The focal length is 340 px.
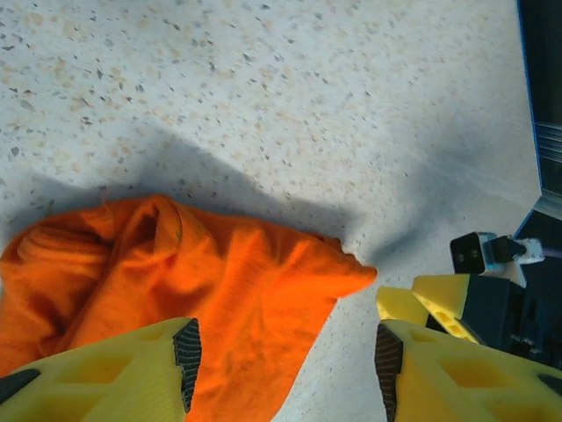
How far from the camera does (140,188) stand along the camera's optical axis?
17.1 centimetres

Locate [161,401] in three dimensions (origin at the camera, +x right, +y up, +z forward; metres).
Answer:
(-0.026, -0.041, 0.072)

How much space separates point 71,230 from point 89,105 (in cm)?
5.4

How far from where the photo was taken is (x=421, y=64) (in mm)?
266

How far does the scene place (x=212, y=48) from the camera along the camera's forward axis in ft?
0.535

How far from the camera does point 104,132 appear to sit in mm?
151

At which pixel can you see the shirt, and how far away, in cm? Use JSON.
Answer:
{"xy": [176, 281], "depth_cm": 16.5}

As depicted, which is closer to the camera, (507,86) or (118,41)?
(118,41)

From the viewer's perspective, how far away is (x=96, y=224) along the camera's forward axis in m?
0.152

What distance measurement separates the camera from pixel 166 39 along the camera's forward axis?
14.9cm

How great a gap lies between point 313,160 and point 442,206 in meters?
0.237

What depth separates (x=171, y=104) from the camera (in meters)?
0.163

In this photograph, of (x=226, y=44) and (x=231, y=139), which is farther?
(x=231, y=139)

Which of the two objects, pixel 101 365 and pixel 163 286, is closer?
pixel 101 365

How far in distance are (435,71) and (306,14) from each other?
0.487 feet

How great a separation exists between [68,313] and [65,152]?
0.245ft

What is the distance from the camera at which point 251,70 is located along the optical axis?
0.592ft

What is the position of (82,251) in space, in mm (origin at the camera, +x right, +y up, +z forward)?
(-86, -18, 148)
